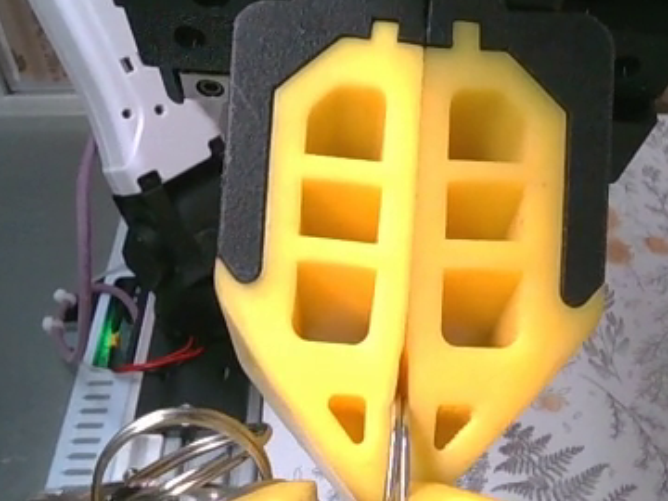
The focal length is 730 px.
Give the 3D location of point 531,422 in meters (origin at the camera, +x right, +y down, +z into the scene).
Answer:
(0.131, 0.113, 0.477)

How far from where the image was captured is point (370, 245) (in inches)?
3.69

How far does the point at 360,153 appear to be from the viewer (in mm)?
107

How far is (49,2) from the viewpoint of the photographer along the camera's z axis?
37.8cm

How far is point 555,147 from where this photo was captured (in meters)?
0.095

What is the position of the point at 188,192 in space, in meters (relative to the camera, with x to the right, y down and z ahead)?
(-0.085, -0.034, 0.428)

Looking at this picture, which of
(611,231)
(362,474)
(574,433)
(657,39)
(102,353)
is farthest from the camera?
(611,231)

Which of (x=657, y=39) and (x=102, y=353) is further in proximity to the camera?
(x=102, y=353)

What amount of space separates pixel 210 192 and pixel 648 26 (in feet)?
1.099

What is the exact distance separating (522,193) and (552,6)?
0.027 metres

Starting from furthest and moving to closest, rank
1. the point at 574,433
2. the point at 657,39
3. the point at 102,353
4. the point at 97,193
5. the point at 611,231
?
1. the point at 97,193
2. the point at 611,231
3. the point at 102,353
4. the point at 574,433
5. the point at 657,39

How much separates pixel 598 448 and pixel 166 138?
0.332 m

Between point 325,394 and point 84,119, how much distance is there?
0.685 m

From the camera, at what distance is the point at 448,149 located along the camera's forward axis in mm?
95

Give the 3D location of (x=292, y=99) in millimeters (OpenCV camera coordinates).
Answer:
(-6, -20, 96)

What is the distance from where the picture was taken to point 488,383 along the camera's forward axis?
9.3 cm

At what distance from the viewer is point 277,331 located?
3.66 inches

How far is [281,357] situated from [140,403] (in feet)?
1.375

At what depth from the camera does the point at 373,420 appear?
0.092 metres

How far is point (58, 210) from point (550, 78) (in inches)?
23.31

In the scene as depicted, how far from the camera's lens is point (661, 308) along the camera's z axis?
0.540 metres

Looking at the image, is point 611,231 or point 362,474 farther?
point 611,231

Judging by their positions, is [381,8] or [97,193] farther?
[97,193]
